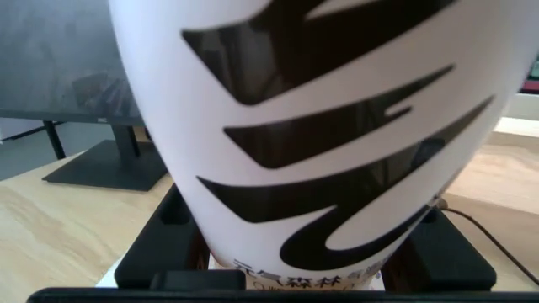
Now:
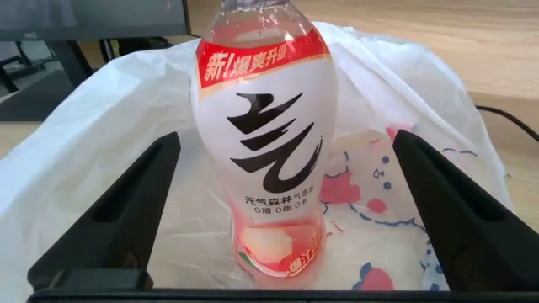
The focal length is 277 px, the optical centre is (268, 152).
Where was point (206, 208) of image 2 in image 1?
hidden
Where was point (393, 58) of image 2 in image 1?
hidden
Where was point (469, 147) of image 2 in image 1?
hidden
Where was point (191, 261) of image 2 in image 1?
out of view
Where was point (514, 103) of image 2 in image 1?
[483, 209]
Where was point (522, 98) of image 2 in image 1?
[489, 206]
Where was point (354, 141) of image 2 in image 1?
hidden
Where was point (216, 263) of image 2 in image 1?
out of view
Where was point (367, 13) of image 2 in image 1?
hidden
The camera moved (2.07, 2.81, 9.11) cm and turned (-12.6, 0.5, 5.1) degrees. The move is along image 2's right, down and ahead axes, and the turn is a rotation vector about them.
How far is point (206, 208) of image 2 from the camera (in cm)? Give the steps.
Same point in image 1: hidden, so can't triangulate
Depth by eye: about 24.7 cm
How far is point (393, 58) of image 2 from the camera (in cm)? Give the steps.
Same point in image 1: hidden, so can't triangulate
Depth by eye: about 21.1 cm
